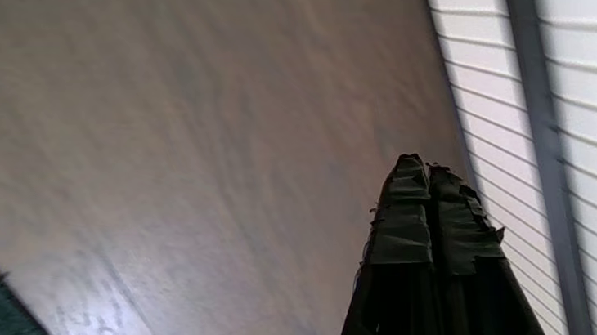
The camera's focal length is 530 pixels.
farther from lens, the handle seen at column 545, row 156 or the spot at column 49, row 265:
the spot at column 49, row 265
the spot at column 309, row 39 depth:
52 cm
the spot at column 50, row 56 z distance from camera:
49 cm
